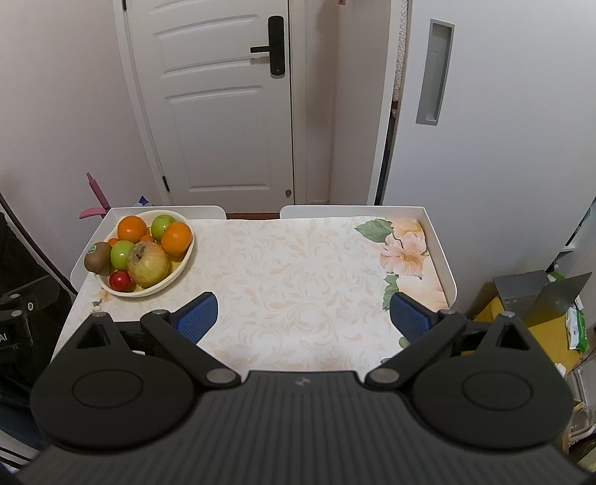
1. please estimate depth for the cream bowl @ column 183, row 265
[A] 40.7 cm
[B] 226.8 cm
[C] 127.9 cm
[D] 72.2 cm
[A] 40.7 cm
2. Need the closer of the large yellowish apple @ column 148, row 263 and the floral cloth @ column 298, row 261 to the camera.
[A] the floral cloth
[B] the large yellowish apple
[B] the large yellowish apple
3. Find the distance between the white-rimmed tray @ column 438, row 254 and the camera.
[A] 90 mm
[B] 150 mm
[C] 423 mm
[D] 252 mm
[C] 423 mm
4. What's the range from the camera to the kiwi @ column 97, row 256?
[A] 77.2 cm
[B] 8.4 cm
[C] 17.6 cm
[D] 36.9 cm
[D] 36.9 cm
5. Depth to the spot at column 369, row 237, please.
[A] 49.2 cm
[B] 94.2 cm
[A] 49.2 cm
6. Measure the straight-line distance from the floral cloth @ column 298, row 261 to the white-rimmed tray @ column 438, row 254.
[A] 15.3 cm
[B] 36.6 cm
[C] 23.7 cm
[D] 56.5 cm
[C] 23.7 cm
